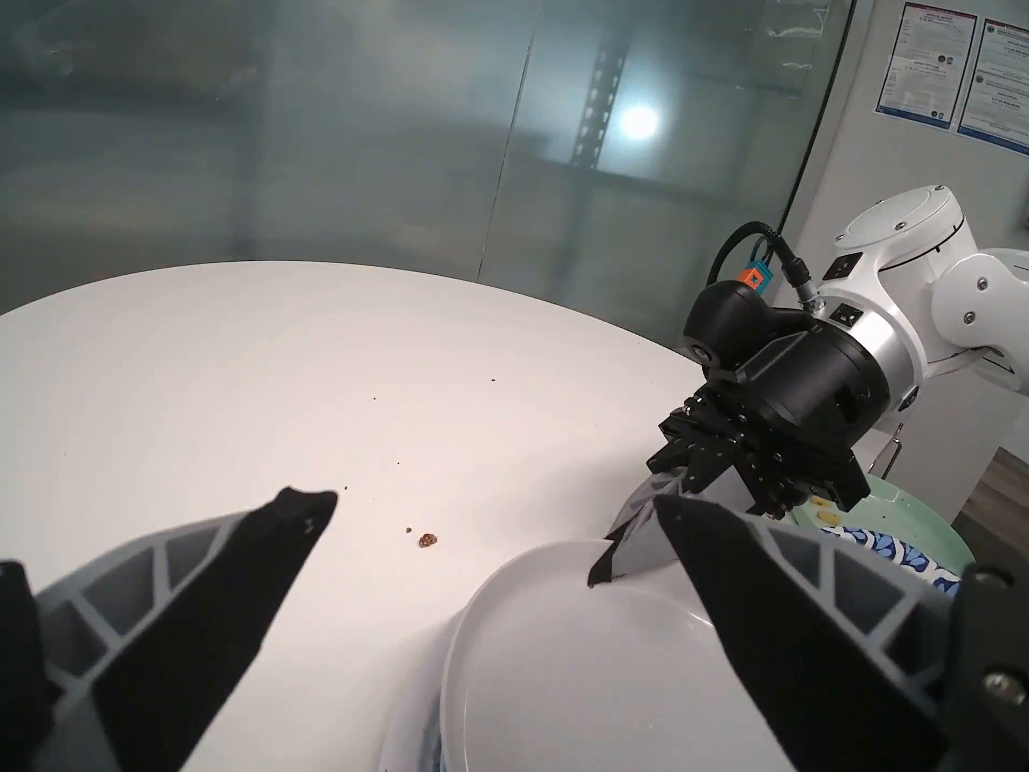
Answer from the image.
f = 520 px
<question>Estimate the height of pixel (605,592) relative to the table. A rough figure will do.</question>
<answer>2 inches</answer>
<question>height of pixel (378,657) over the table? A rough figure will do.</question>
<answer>0 inches</answer>
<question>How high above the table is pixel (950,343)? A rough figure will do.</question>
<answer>8 inches</answer>
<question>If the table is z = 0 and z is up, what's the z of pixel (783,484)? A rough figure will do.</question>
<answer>5 inches</answer>
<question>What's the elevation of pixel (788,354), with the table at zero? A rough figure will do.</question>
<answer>7 inches</answer>
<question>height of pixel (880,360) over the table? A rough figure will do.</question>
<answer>8 inches</answer>
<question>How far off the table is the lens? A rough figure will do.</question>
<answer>9 inches</answer>
